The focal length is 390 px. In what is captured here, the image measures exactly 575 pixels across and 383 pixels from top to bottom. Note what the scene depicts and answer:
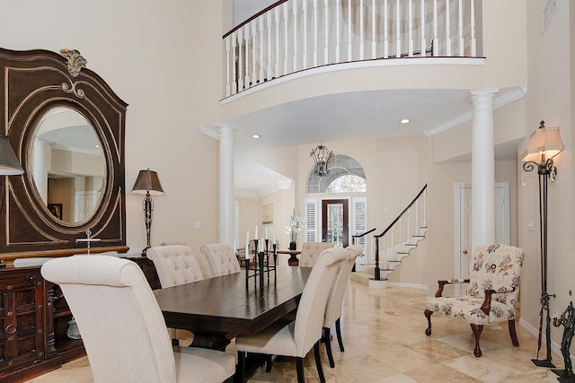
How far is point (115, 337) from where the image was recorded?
5.53ft

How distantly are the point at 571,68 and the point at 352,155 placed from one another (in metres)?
6.74

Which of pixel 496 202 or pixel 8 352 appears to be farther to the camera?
pixel 496 202

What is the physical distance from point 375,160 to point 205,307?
25.9ft

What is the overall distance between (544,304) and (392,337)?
1460 millimetres

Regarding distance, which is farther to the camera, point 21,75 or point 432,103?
point 432,103

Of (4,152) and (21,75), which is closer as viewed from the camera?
(4,152)

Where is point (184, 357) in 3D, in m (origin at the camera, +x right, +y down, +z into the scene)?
(-0.55, 0.89, 2.05)

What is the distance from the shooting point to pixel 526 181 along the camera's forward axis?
4.47 meters

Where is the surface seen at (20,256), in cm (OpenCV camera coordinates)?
(-218, 54, 315)

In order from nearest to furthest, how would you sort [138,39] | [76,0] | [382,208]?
1. [76,0]
2. [138,39]
3. [382,208]

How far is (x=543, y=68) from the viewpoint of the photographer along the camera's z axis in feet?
12.7

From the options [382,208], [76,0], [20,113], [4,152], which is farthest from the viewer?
[382,208]

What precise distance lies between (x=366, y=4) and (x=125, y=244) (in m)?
5.61

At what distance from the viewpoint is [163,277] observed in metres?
3.04

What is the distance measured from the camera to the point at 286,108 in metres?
4.97

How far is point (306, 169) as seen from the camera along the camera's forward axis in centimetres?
1055

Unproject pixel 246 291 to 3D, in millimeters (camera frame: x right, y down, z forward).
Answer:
(-294, 724, 2771)

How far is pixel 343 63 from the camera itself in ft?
14.7

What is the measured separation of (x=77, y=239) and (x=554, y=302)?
461 cm

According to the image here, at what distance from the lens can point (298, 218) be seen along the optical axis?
356 inches

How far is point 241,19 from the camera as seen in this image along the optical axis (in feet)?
25.0

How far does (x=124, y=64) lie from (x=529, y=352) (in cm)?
522
